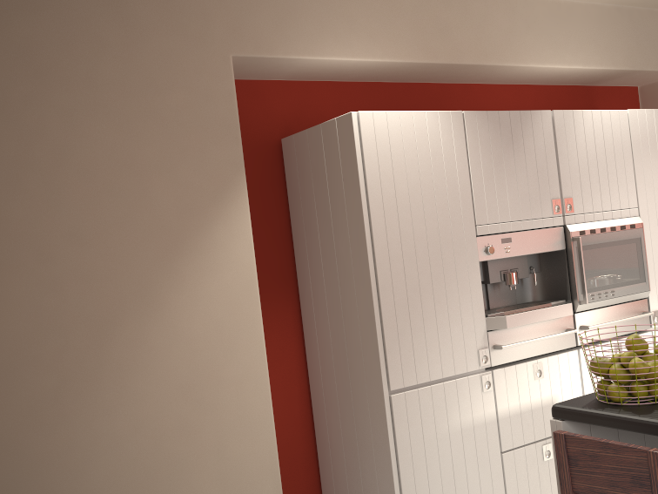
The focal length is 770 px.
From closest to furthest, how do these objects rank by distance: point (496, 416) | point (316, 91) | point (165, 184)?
point (165, 184) < point (496, 416) < point (316, 91)

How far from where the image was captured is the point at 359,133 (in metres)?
3.52

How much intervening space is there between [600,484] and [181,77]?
7.70 ft

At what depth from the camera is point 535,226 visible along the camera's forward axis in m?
4.02

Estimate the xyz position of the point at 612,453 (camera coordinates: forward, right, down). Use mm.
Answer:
(2197, 816, 594)

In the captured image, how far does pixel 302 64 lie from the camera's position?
3.86 m

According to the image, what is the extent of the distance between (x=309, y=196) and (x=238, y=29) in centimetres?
87

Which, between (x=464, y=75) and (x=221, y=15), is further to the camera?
(x=464, y=75)

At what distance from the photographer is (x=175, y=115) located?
3384 mm

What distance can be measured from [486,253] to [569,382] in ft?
2.90

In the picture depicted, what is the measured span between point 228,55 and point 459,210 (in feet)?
4.33

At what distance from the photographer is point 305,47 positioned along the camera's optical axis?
3.73 m

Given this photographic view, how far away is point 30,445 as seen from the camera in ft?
9.88

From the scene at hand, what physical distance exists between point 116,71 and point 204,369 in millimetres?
1321

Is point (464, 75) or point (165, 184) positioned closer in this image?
point (165, 184)

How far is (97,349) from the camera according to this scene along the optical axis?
3158 millimetres

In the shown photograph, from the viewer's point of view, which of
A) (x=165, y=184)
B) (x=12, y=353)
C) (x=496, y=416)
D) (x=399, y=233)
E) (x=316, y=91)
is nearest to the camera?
(x=12, y=353)

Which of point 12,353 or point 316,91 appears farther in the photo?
point 316,91

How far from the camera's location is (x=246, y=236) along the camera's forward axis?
3521 mm

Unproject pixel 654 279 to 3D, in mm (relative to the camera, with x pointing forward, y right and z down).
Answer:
(4487, 1916, 189)

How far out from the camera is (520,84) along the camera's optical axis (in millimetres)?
5039

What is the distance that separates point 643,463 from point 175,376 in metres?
1.95

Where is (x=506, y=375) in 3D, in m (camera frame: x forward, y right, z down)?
(3.86, 0.90, 0.65)
